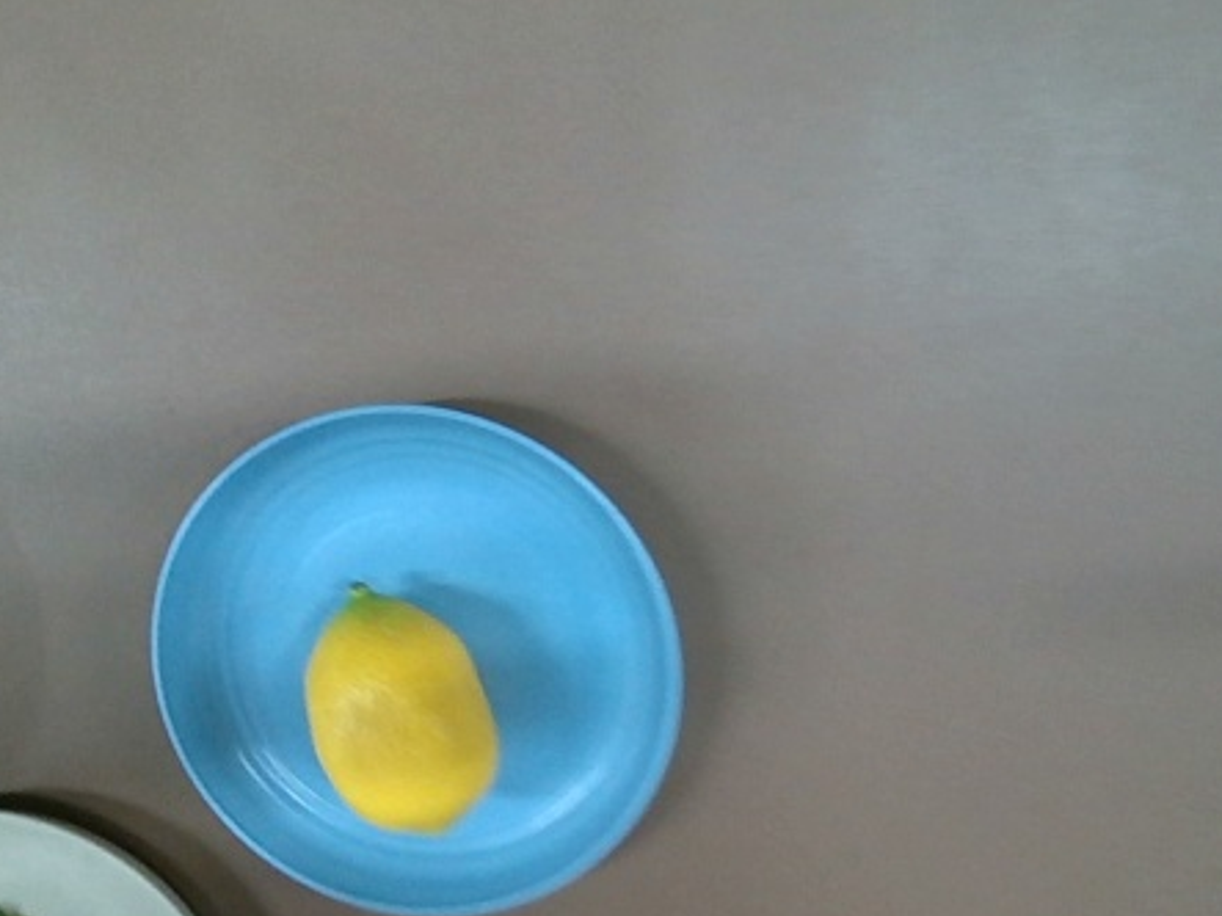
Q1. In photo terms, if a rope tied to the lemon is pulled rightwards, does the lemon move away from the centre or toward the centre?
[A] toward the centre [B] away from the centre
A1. A

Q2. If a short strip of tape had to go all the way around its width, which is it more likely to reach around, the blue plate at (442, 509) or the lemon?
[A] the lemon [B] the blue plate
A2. A

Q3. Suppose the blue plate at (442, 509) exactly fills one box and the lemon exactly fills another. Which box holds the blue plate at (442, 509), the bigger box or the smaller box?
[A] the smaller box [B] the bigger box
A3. B

